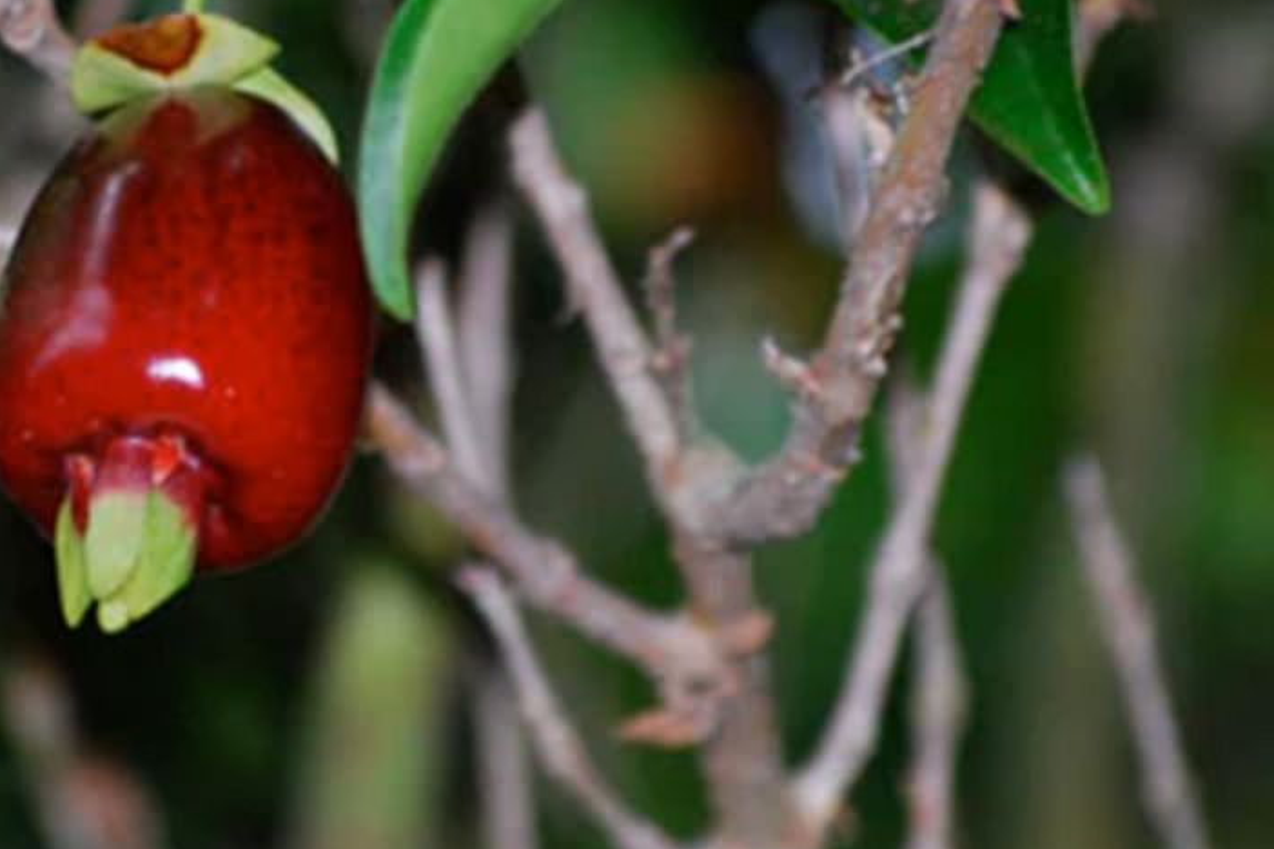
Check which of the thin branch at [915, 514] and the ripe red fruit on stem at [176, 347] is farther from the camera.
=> the thin branch
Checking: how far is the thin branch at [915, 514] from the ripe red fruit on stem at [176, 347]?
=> 6.2 centimetres
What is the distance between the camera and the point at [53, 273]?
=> 20.9 centimetres
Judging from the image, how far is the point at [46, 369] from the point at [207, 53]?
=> 1.9 centimetres
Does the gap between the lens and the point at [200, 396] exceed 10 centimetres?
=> yes
